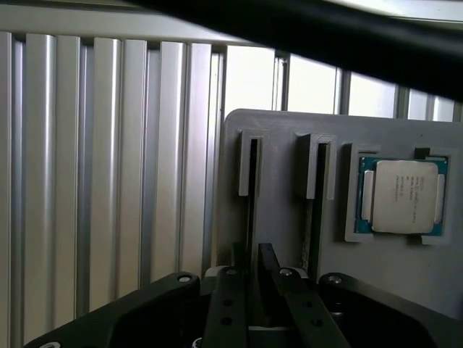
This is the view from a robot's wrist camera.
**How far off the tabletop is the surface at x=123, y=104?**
0.0 cm

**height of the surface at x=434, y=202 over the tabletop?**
2.1 cm

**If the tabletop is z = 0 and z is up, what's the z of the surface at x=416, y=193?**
2.1 cm

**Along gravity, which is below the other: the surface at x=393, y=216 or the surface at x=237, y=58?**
The surface at x=237, y=58

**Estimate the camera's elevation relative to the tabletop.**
18.0 cm

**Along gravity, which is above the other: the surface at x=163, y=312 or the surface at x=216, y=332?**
The surface at x=216, y=332

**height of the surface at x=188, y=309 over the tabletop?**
8.2 cm

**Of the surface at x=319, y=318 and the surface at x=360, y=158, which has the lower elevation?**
The surface at x=360, y=158

